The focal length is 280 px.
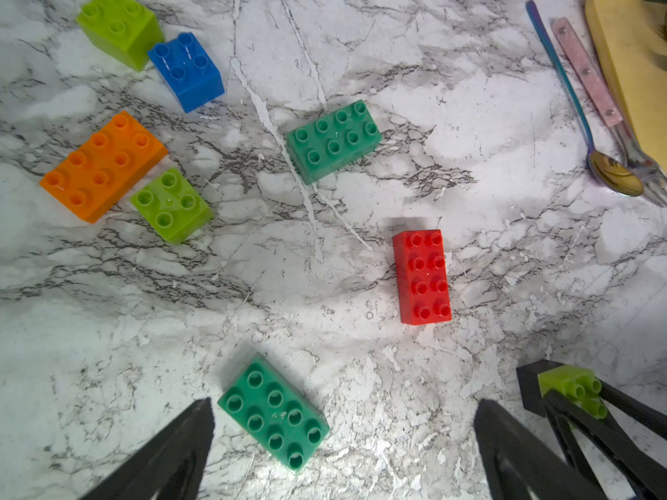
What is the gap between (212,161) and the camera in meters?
0.195

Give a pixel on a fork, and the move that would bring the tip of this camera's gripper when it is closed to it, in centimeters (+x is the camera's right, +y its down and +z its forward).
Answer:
(650, 173), offset (32.0, -12.5, 18.3)

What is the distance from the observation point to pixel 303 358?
0.190m

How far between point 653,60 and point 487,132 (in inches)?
9.65

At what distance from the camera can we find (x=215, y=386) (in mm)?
178

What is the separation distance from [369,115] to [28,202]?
0.718ft

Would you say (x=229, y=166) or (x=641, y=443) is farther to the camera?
(x=641, y=443)

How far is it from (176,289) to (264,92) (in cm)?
14.3

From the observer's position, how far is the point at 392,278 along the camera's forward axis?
21.1 centimetres

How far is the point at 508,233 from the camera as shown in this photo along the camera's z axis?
0.780 feet

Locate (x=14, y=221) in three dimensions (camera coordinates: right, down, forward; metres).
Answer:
(-0.185, -0.016, 0.167)

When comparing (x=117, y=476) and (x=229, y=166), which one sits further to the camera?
(x=229, y=166)

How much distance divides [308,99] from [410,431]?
0.795ft

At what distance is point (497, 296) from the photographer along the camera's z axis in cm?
22.8

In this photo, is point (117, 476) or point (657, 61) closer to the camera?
point (117, 476)

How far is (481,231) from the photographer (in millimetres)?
232

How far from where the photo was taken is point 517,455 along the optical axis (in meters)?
0.070

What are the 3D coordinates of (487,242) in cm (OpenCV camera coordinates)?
(13.0, -0.6, 23.2)
